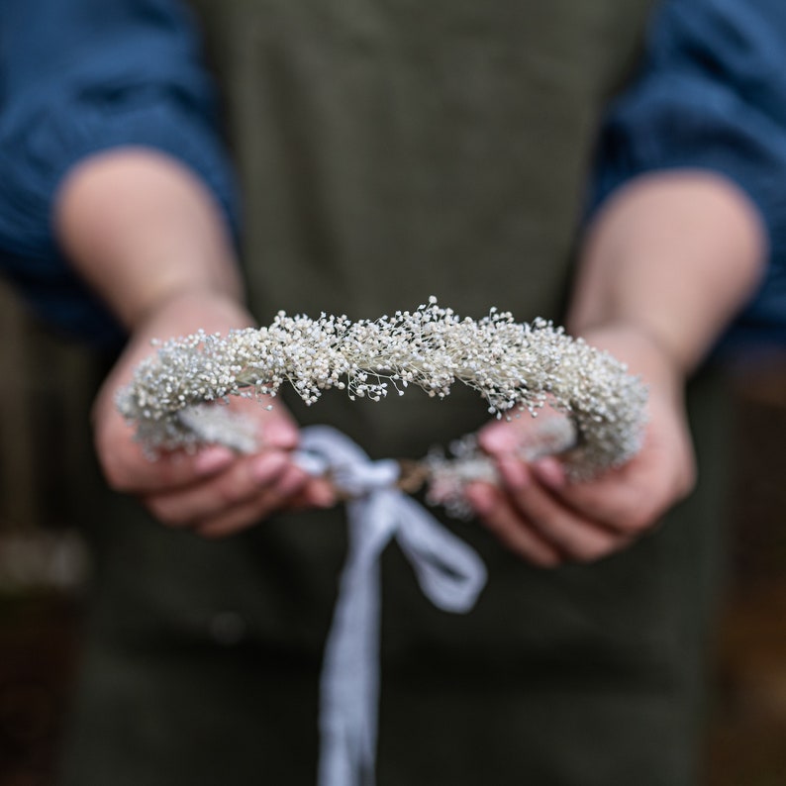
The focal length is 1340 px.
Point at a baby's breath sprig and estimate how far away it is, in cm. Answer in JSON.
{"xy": [386, 368], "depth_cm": 49.3}
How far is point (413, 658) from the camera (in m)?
0.737
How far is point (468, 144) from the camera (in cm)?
72.6
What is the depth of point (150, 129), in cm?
70.0
